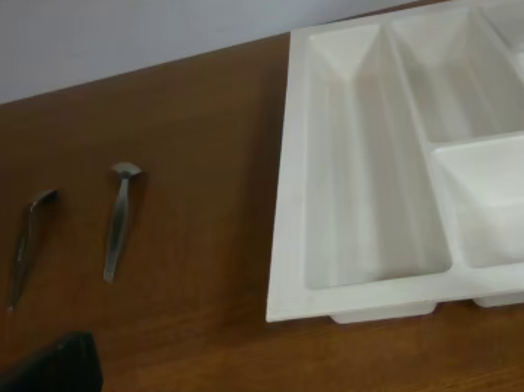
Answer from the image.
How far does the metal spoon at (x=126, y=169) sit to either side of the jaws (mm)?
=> 175 millimeters to the left, roughly.
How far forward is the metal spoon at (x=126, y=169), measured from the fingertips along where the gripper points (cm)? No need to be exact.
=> 30 centimeters more.
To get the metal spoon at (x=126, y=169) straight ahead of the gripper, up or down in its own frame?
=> Move down.
